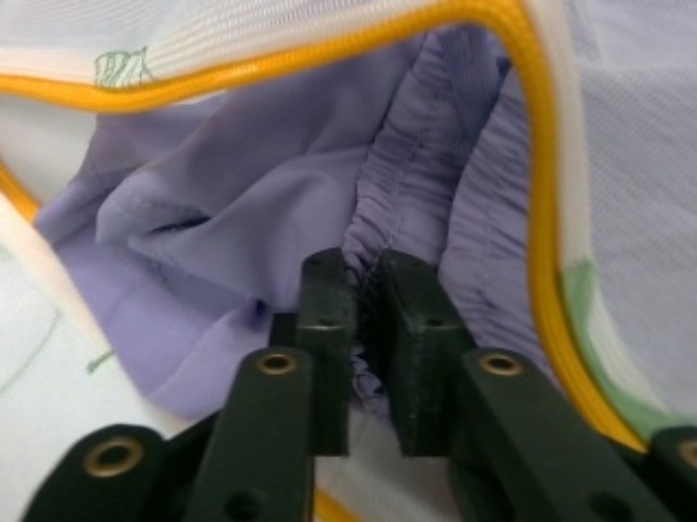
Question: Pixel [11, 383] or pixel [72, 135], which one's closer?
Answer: Pretty sure it's pixel [11, 383].

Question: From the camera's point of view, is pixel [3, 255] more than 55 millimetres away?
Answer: Yep.

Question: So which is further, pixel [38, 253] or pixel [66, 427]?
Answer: Looks like pixel [38, 253].

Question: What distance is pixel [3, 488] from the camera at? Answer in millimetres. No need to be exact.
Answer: Close to 108 millimetres.

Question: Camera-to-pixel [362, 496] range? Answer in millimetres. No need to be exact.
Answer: It's about 96 millimetres away.

